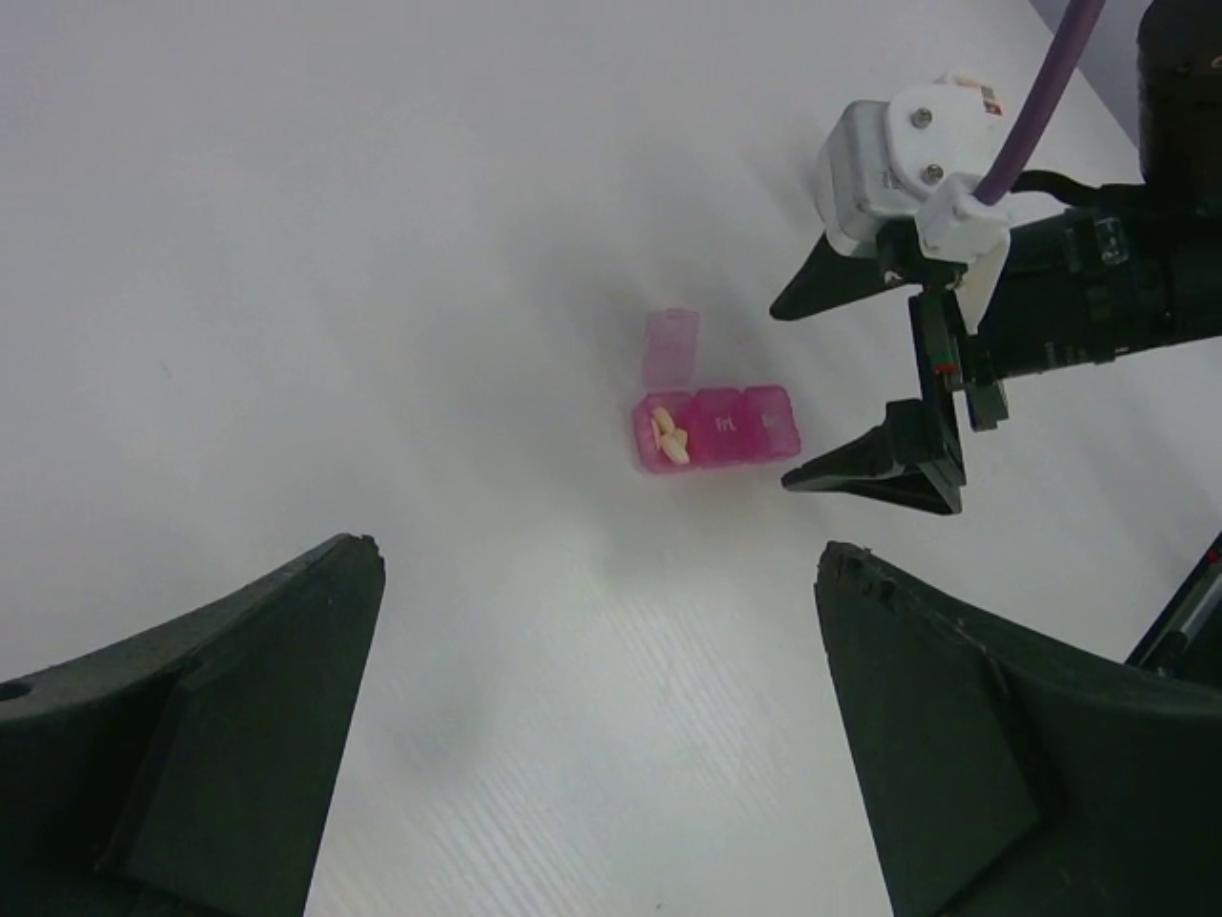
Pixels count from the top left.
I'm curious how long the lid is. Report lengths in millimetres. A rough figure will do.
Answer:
38 millimetres
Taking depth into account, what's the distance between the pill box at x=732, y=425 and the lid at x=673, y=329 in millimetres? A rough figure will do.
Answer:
58 millimetres
